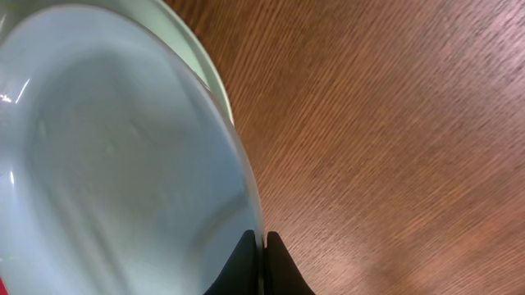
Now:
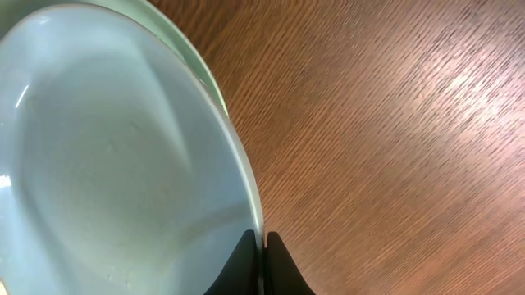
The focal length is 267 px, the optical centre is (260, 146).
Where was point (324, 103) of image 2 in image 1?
[330, 64]
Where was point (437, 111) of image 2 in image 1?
[473, 62]
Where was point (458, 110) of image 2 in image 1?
[502, 57]
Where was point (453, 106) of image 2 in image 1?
[494, 52]
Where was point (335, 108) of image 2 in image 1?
[343, 68]
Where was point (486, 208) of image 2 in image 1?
out of view
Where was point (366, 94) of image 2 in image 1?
[379, 49]
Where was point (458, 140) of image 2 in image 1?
[504, 95]
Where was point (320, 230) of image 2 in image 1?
[339, 200]
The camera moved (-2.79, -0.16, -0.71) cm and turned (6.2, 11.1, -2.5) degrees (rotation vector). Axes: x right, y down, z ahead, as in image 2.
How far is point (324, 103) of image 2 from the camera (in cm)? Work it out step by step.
Same point in image 1: (330, 64)
Lens distortion: small
Without the rotation = (330, 64) rotated by (-6.2, -11.1, 2.5) degrees = (278, 99)
Disparity in x = 278 - 324 = -46 px
Pixels from centre = 278 - 260 = 18 px
Depth = (focal length × move right - pixels from centre × move ahead) / disparity = (267 × (-2.79) - 18 × (-0.71)) / (-46) = (-744.93 - (-12.78)) / (-46) = -732.15 / (-46) = 15.9 cm
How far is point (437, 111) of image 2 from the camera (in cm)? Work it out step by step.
Same point in image 1: (473, 62)
Lens distortion: small
Without the rotation = (473, 62) rotated by (-6.2, -11.1, 2.5) degrees = (397, 108)
Disparity in x = 397 - 437 = -40 px
Pixels from centre = 397 - 260 = 137 px
Depth = (focal length × move right - pixels from centre × move ahead) / disparity = (267 × (-2.79) - 137 × (-0.71)) / (-40) = (-744.93 - (-97.27)) / (-40) = -647.66 / (-40) = 16.2 cm
